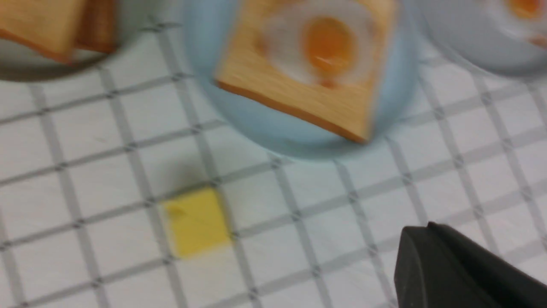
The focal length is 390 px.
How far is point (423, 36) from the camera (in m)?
0.36
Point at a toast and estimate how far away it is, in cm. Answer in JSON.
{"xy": [336, 108], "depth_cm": 28.9}
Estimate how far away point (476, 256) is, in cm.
9.8
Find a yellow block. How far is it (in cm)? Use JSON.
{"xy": [198, 231], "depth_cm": 24.9}
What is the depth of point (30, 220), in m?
0.27
